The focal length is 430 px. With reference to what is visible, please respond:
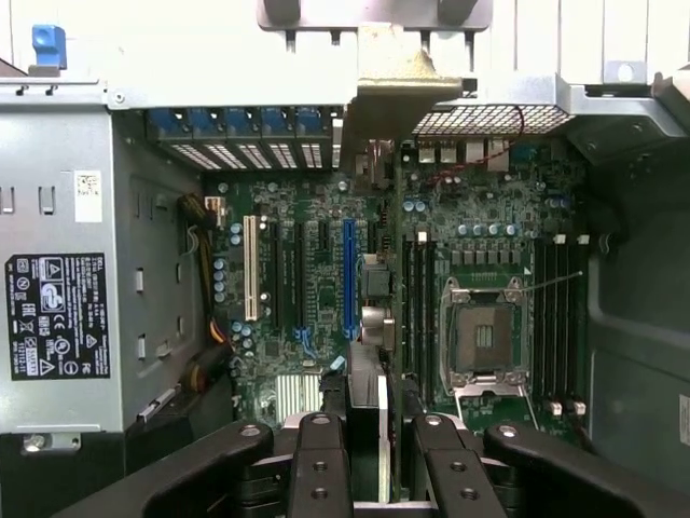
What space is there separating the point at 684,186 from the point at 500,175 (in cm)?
12.9

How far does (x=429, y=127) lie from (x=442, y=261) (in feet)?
0.373

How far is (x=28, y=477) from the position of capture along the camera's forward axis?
21.6 centimetres

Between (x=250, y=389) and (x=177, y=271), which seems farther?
(x=250, y=389)

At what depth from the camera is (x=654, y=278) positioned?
0.949ft

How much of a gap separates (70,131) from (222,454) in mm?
193

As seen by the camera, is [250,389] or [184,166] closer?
[184,166]

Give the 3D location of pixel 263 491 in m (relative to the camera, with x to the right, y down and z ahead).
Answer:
(-0.018, 0.052, 0.097)

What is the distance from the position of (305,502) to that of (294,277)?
289 millimetres

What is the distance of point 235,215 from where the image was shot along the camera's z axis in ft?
1.162

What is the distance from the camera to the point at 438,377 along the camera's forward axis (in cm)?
36.4

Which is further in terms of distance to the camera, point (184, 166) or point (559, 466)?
point (184, 166)

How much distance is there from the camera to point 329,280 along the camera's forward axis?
359mm

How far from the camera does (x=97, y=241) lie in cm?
21.1

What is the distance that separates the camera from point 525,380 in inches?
14.34

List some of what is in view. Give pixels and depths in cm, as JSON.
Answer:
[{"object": "motherboard", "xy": [313, 356], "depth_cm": 35.6}, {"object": "gpu", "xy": [367, 389], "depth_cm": 12.8}, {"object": "empty CPU socket", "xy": [483, 338], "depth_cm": 36.3}]

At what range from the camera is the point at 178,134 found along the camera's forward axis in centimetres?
24.5

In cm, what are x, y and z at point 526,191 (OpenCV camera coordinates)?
(15.6, -6.2, 36.1)
